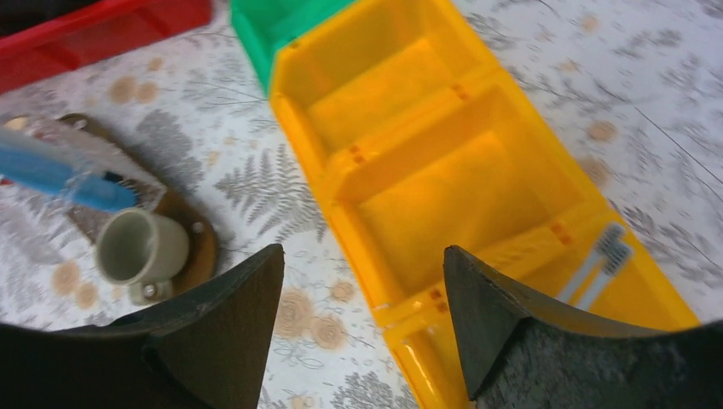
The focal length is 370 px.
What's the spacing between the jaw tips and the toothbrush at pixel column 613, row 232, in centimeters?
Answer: About 16.3 cm
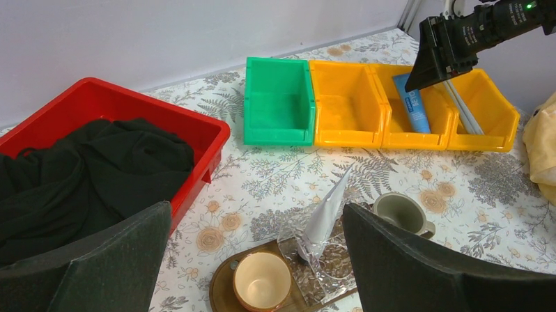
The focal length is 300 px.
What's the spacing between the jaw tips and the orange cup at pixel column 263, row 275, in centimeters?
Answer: About 20.3 cm
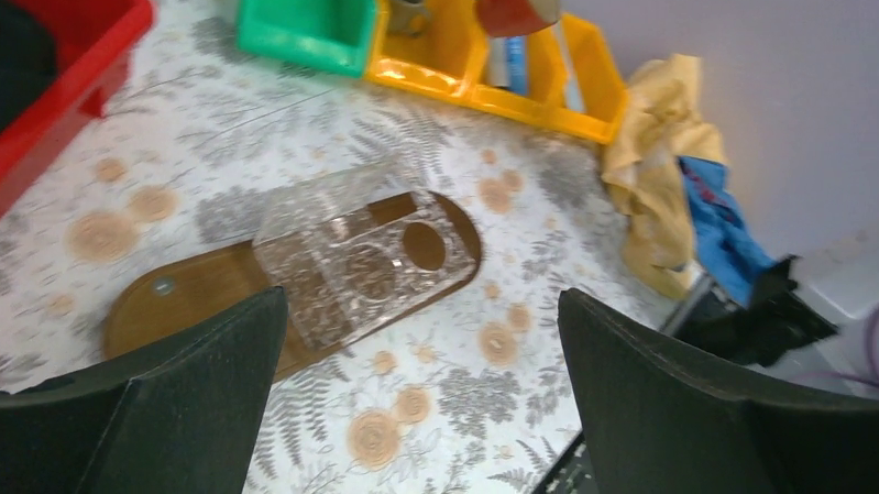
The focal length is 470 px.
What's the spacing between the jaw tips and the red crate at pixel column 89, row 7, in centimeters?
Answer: About 35.8 cm
